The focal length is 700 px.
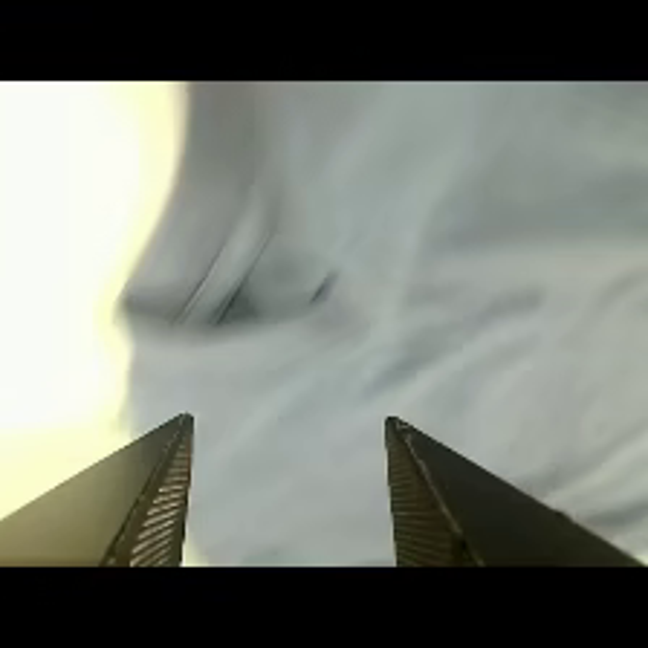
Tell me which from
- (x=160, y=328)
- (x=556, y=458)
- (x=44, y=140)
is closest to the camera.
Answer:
(x=44, y=140)

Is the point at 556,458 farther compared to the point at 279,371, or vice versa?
the point at 556,458

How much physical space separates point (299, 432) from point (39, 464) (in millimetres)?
95

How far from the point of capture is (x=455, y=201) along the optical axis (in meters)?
0.218

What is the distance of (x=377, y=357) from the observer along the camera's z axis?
255mm

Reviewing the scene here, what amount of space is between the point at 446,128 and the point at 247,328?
0.088m

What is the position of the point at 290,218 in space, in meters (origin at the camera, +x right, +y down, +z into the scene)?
(-0.003, -0.035, 0.208)

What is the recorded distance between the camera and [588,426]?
316 millimetres

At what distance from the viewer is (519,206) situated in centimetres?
22.6

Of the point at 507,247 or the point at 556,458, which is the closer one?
the point at 507,247

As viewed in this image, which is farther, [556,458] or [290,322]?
[556,458]

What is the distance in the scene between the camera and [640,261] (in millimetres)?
256

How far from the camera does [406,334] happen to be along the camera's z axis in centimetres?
25.1

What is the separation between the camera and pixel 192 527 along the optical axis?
288 millimetres

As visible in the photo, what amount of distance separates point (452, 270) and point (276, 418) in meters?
0.085

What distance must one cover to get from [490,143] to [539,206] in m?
0.033

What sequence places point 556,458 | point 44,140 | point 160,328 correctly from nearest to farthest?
point 44,140 → point 160,328 → point 556,458

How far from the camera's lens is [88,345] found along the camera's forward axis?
0.218 metres

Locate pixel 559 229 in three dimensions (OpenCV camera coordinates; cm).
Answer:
(8.8, -3.6, 23.7)

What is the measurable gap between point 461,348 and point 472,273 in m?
0.035

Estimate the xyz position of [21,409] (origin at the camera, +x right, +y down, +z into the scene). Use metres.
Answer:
(-0.091, 0.024, 0.226)

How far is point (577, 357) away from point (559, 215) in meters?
0.075

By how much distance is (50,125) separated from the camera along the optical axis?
0.173 metres
